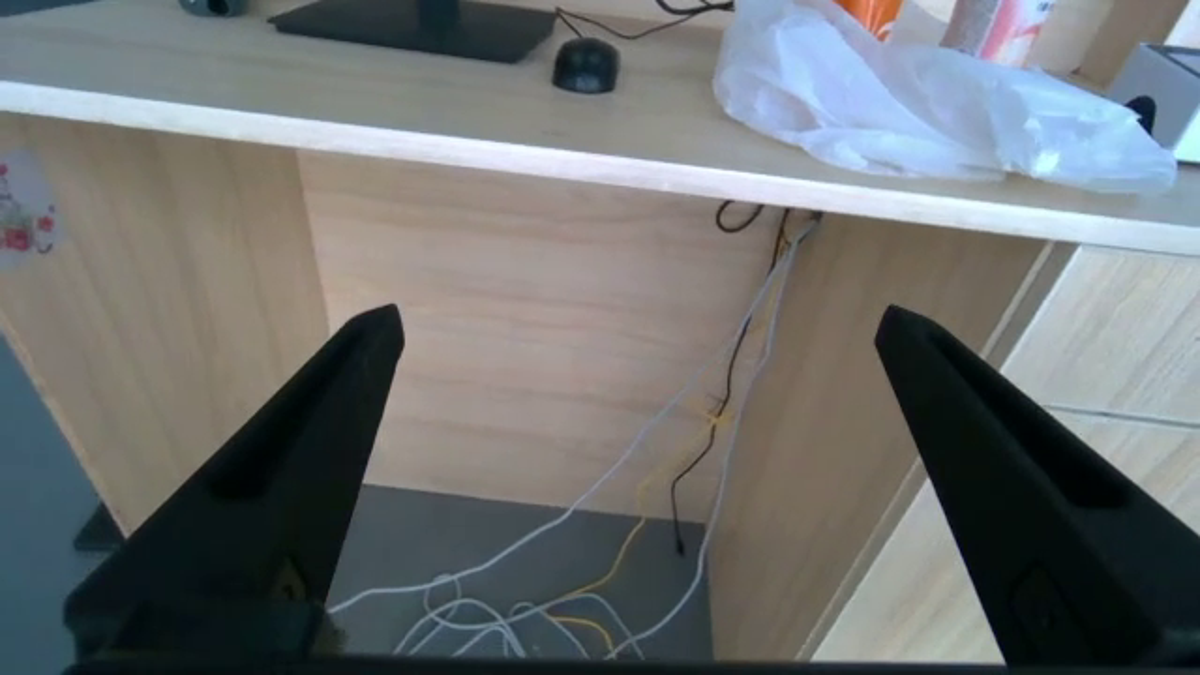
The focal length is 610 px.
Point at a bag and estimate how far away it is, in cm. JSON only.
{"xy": [938, 98], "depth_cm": 33.8}
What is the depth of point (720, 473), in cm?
109.5
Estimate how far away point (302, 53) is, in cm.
46.1
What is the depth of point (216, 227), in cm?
68.1
